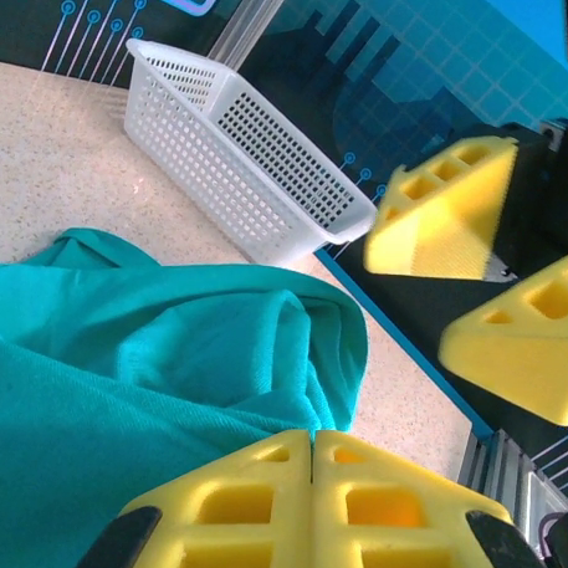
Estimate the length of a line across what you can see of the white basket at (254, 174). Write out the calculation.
Real span ≈ 32.4 cm
Edges: (127, 42), (323, 243)
Span in pixels = sqrt((323 - 127)^2 + (243 - 42)^2) = 281 px
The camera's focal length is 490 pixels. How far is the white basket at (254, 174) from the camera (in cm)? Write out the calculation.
Depth = focal length * real span / span in pixels = 490 * 32.4 / 281 = 56.5 cm
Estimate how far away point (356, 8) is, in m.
0.710
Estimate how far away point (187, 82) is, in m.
0.685
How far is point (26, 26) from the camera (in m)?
0.543
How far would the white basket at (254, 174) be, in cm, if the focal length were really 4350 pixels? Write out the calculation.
Depth = focal length * real span / span in pixels = 4350 * 32.4 / 281 = 501.6 cm
